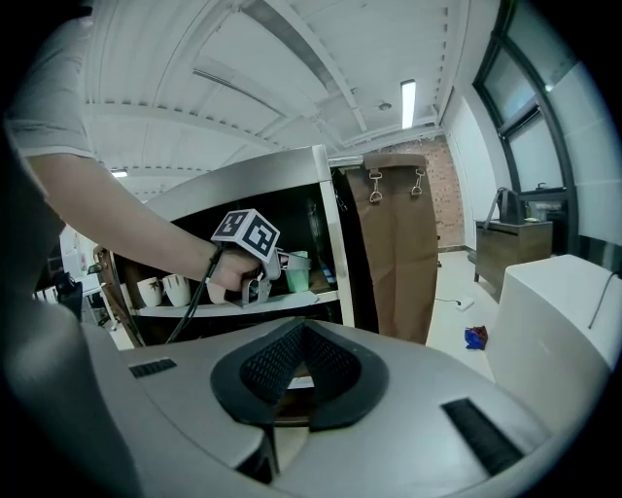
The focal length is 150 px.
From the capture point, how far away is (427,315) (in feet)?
1.17

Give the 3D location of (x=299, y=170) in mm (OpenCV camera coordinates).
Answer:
(-16, -147, 264)

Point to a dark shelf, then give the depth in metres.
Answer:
(293, 301), 0.323 metres

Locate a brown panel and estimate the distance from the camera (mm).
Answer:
[398, 244], 334 mm

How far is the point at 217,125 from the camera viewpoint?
64.77 inches

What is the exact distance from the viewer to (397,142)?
8.196 feet

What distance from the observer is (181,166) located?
2370mm

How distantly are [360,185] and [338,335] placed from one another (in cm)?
29.5

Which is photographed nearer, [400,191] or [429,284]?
[400,191]

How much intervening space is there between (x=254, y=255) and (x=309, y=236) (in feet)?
1.63

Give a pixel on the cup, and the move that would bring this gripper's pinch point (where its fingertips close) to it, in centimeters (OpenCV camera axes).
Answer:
(298,275), offset (-1.5, 1.4, 23.7)

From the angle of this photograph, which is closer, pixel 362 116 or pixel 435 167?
pixel 362 116

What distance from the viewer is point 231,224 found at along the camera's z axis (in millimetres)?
212

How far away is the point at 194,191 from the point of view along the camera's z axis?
25.3cm

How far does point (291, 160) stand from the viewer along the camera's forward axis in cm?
25.9

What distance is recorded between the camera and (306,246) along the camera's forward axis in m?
0.72

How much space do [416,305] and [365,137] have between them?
341.6cm

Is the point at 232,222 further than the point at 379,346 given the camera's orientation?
Yes

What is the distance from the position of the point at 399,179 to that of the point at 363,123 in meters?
3.00

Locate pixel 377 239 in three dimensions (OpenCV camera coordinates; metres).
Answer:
(0.159, -0.017, 0.317)
